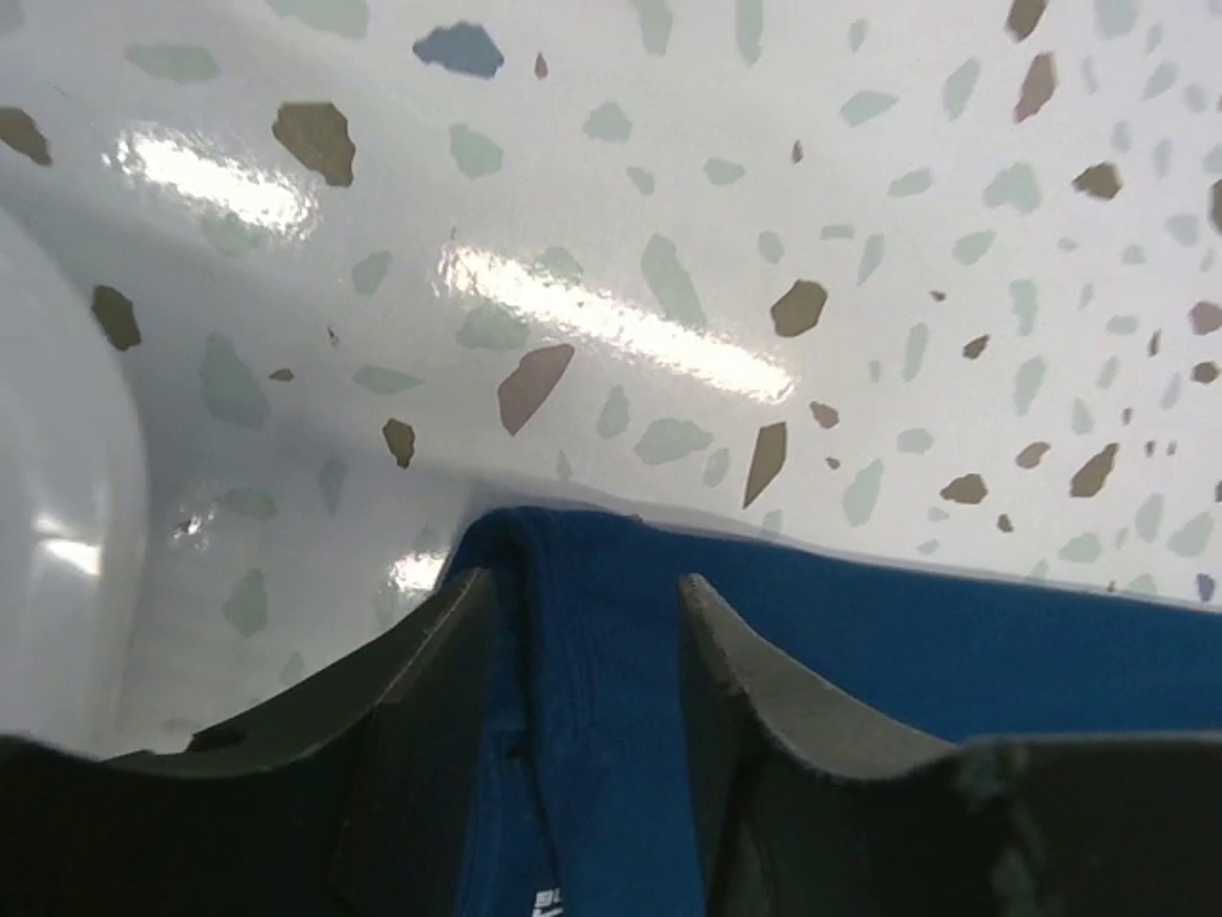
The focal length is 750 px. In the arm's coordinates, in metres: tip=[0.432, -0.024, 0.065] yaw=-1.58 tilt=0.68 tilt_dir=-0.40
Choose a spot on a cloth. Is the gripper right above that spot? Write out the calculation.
Cloth: pixel (579, 812)
Going straight down, the gripper lands at: (528, 513)
Offset right in the picture ≈ 0.014 m
Offset up in the picture ≈ -0.095 m
Picture right, in the arm's axes = (cos(yaw), sin(yaw)) = (cos(-1.58), sin(-1.58)) = (-0.009, -1.000)
Picture up, in the arm's axes = (-sin(yaw), cos(yaw)) = (1.000, -0.009)
Move = offset right × picture right + offset up × picture up = 0.014 × (-0.009, -1.000) + (-0.095) × (1.000, -0.009) = (-0.095, -0.013) m
Goal = tip + move = (0.432, -0.024) + (-0.095, -0.013) = (0.337, -0.037) m
Distance to move = √((-0.095)² + (-0.013)²) = 0.096 m
Lined up (within 0.02 m)? 0.096 ≥ 0.02, so no
